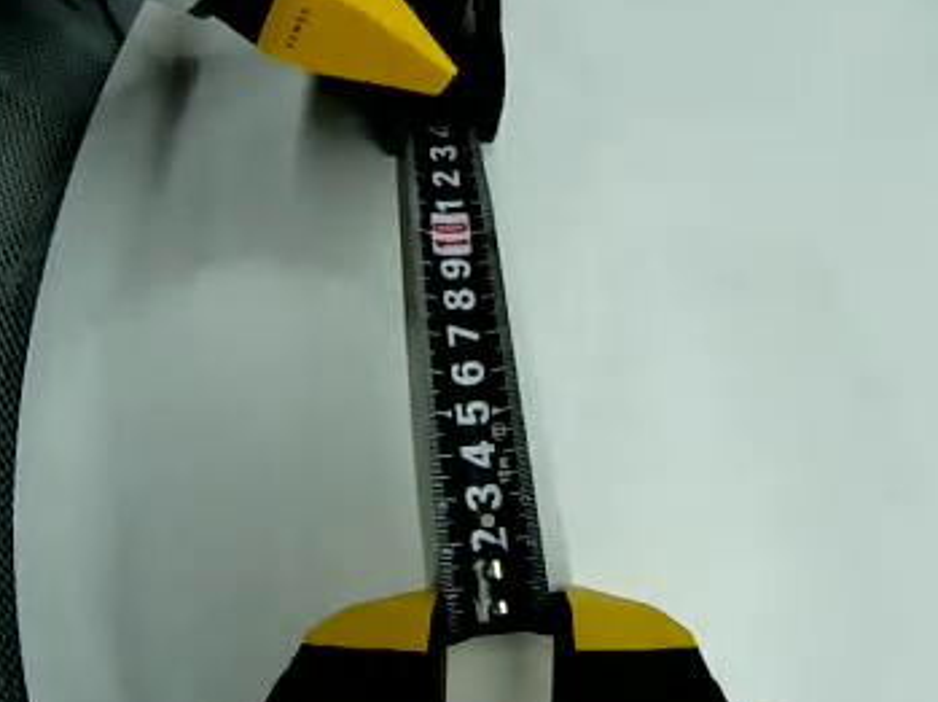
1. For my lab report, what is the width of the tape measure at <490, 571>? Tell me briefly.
Measured across, the tape measure at <490, 571> comes to 0.9 inches.
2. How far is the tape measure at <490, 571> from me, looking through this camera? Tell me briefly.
From the lens, the tape measure at <490, 571> is about 4.2 inches away.
